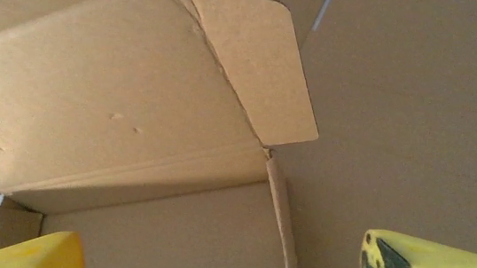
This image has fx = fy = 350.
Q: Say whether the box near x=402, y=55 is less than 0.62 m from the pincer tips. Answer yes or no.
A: Yes.
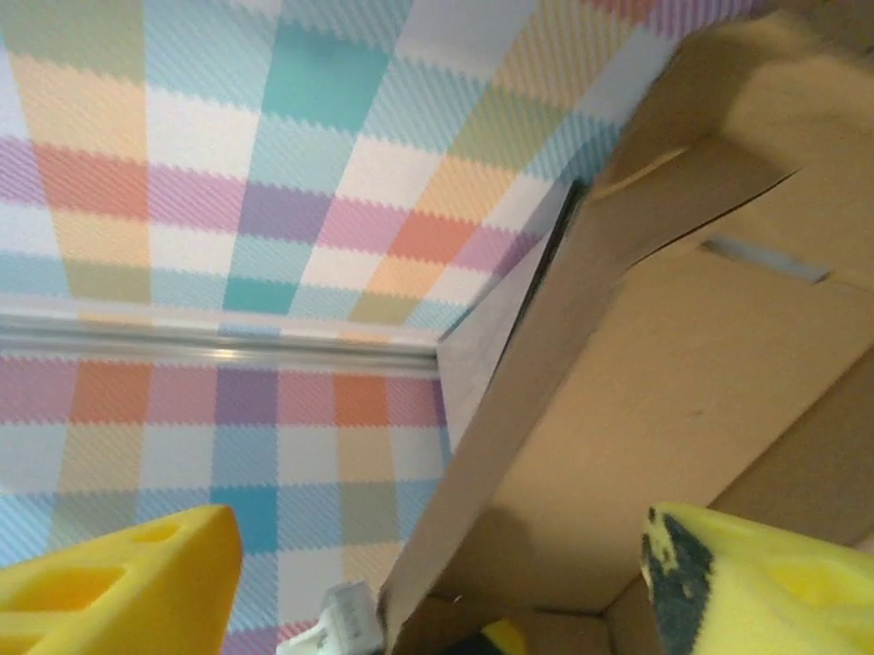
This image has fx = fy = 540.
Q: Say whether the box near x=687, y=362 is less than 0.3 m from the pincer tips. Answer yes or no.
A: Yes.
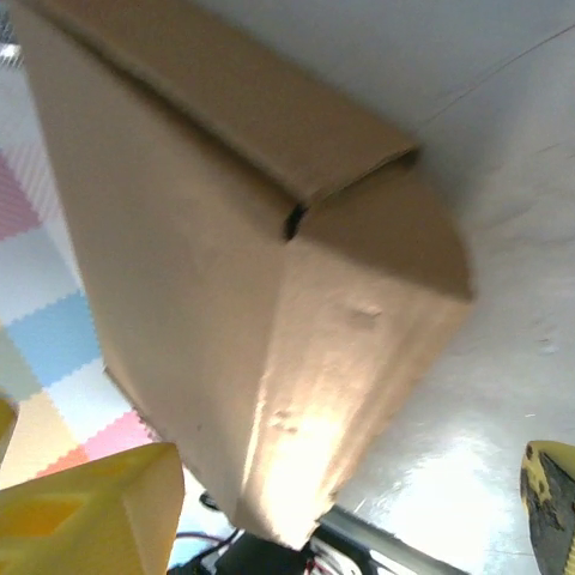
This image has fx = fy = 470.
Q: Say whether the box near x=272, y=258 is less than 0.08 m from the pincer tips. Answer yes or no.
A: Yes.
